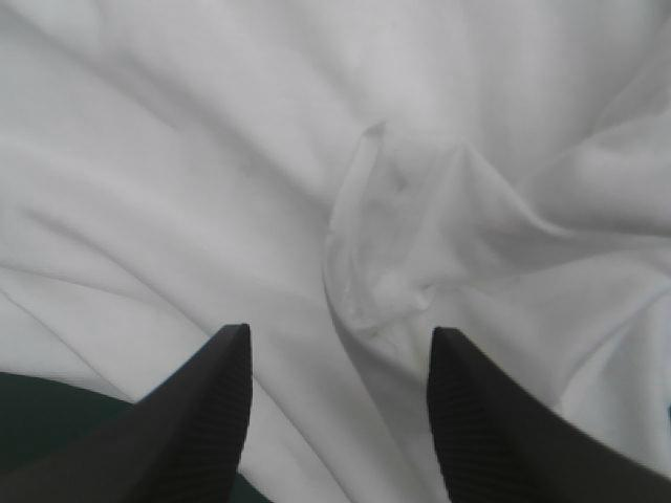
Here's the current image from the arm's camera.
[INFO] the cloth at (180, 136) forward distance from tips along the gripper's axis: 7.8cm
[INFO] gripper-frame vertical shift to the cloth at (180, 136): up 3.9cm
[INFO] left/right shift for the cloth at (180, 136): left 5.5cm
